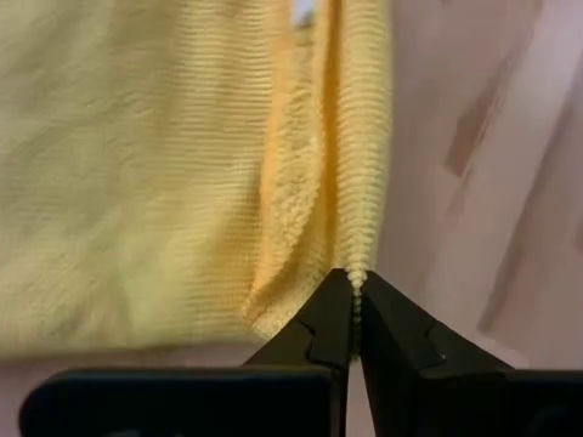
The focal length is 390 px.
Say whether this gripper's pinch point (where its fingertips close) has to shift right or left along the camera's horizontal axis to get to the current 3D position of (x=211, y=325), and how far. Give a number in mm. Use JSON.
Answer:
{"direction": "left", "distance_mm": 42}

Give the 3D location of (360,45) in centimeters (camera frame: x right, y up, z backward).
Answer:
(2.0, 5.0, -11.2)

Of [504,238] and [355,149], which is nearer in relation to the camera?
[355,149]

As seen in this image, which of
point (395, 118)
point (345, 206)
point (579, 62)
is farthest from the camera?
point (579, 62)

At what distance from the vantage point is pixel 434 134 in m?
0.169

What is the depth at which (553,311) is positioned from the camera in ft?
0.659

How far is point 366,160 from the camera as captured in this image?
4.24 inches

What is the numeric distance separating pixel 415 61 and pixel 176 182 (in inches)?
4.45

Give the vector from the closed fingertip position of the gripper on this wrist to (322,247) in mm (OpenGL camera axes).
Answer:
(-10, 12, -3)

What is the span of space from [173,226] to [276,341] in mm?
65

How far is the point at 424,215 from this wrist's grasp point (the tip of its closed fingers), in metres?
0.074

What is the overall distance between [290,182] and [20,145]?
0.073 m

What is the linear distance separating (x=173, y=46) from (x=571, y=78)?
0.208m

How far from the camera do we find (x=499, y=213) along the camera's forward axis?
185mm

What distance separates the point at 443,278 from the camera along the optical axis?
172mm

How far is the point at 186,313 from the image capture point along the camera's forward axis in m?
0.116

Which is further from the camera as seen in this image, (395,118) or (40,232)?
(395,118)

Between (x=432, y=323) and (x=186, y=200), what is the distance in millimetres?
80

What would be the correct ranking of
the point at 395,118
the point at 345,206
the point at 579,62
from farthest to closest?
the point at 579,62, the point at 395,118, the point at 345,206

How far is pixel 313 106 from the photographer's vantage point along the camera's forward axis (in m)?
0.114

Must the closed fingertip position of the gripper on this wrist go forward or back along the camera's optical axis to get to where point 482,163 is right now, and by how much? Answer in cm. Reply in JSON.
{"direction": "forward", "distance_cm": 7.2}

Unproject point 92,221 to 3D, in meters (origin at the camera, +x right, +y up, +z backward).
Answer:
(-0.056, -0.001, -0.116)

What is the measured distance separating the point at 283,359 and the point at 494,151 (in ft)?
0.547

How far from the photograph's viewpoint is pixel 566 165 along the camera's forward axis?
20.3 cm

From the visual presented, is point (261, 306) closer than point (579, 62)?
Yes

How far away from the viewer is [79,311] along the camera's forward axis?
0.112 metres

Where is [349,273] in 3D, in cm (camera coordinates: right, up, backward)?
(1.5, -1.4, -10.1)
